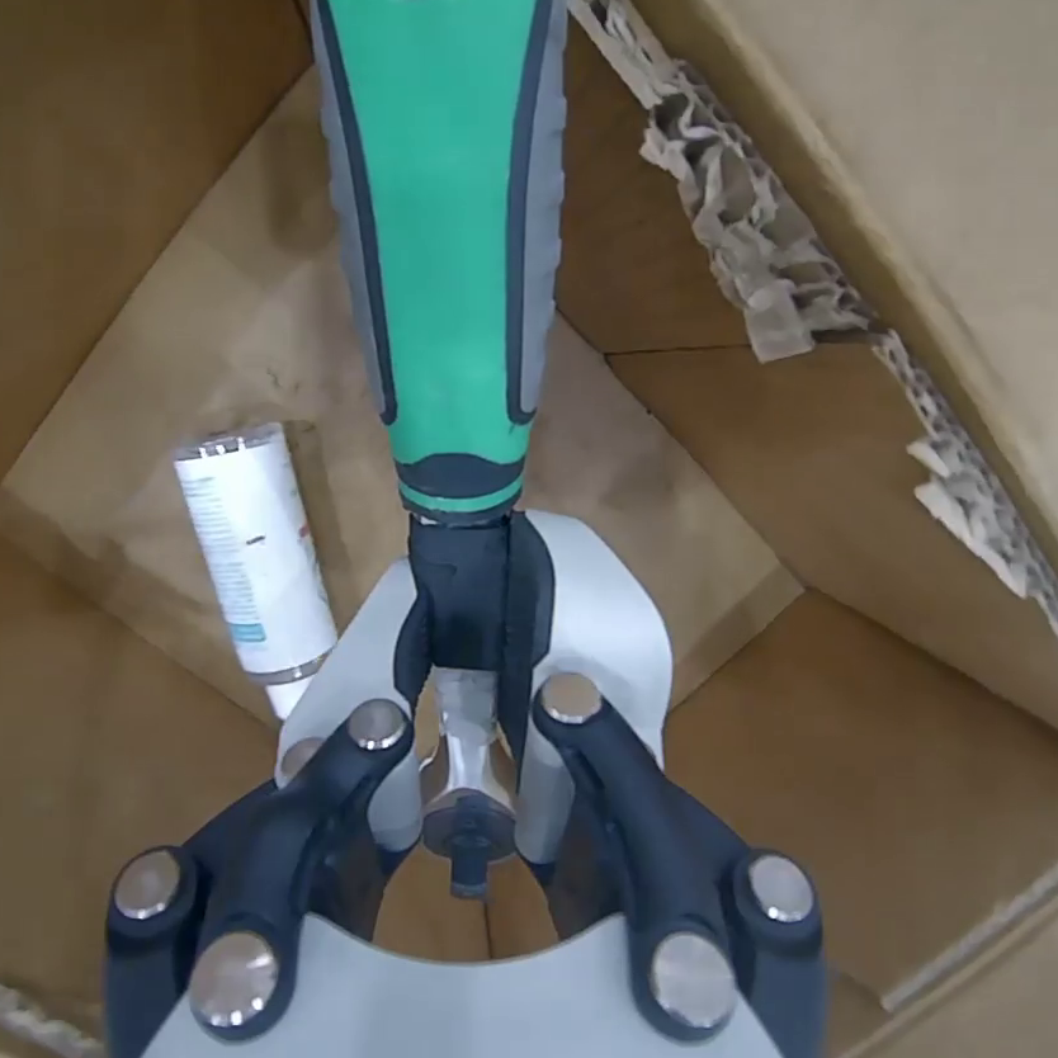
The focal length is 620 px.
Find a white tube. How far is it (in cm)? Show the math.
Location: (241, 492)
Edge pixels: (214, 587), (314, 558)
Size in pixels = sqrt((314 - 214)^2 + (587 - 558)^2) = 104 px
Physical size: about 3.6 cm
Distance from the camera = focal length * physical size / size in pixels = 620 * 3.6 / 104 = 21.5 cm
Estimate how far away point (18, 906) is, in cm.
16.0
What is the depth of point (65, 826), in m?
0.185
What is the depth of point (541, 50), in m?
0.057
